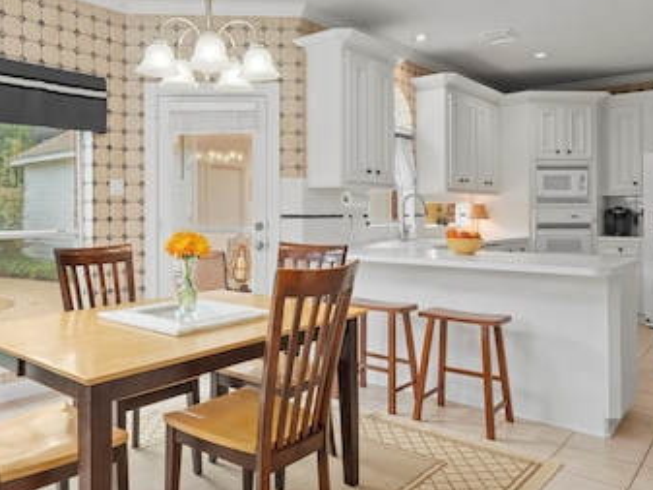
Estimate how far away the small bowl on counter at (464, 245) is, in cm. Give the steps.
Edge pixels: (446, 242), (482, 242)
True size ≈ 22.1 cm
Size in the image = 482 - 446 = 36 px
Focal length ≈ 590 px
Depth = focal length · true size / size in the image = 590 · 22.1 / 36 = 362.2 cm
